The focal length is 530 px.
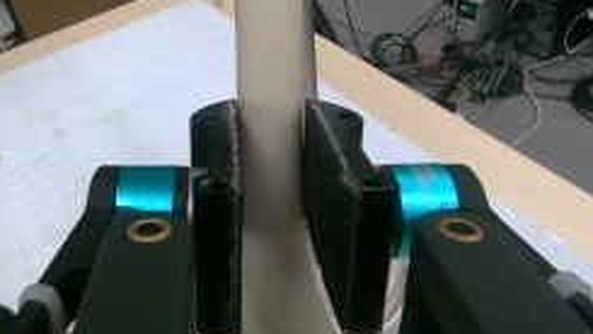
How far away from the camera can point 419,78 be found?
63.83 inches

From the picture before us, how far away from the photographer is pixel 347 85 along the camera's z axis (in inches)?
22.68

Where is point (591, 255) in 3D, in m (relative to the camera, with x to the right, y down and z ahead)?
(0.209, 0.062, 0.418)

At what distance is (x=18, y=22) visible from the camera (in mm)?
1904

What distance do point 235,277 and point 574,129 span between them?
5.016 ft

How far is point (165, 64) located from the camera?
2.018ft

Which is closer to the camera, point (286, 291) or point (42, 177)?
point (286, 291)

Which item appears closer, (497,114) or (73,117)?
(73,117)

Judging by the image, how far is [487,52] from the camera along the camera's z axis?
5.389ft

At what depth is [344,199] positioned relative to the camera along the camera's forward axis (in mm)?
81

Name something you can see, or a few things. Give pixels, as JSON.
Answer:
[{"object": "pale handle", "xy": [269, 20]}]

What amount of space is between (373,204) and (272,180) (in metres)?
0.031

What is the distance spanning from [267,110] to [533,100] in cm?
156.9

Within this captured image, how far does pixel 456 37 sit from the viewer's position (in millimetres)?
1724

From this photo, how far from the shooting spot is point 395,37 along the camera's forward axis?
1783 mm

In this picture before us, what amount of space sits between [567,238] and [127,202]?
420mm

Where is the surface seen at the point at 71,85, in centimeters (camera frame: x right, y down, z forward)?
(-27.0, -9.7, 59.5)

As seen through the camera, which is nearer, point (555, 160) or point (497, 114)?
point (555, 160)
